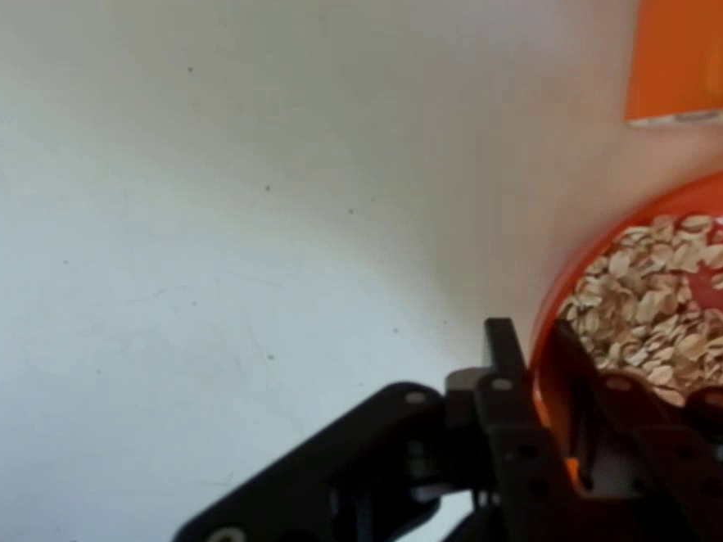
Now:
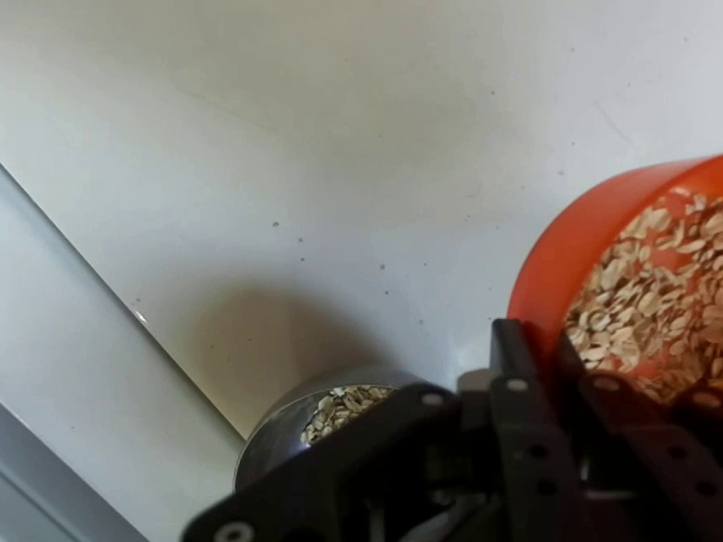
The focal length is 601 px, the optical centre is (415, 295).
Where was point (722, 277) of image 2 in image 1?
moved
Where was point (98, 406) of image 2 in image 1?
out of view
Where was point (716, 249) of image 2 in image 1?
moved
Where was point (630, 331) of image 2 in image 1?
moved
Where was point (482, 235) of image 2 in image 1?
hidden
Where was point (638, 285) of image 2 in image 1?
moved
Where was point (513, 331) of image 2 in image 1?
on the gripper
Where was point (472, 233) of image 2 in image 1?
hidden
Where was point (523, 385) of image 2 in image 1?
on the gripper
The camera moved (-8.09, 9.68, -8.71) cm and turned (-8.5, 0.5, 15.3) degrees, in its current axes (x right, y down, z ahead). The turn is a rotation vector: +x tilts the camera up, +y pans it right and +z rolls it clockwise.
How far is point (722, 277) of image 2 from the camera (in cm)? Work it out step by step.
In image 1: it moved, so can't triangulate
Depth ≈ 20.0 cm
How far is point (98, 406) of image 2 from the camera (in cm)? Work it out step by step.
In image 1: out of view, so can't triangulate
Depth ≈ 32.5 cm
